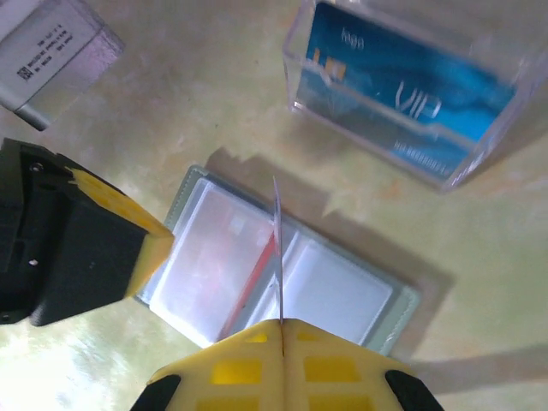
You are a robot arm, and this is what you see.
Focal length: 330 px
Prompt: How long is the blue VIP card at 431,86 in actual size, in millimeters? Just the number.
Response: 91

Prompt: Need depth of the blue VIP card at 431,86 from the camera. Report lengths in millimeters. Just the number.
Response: 143

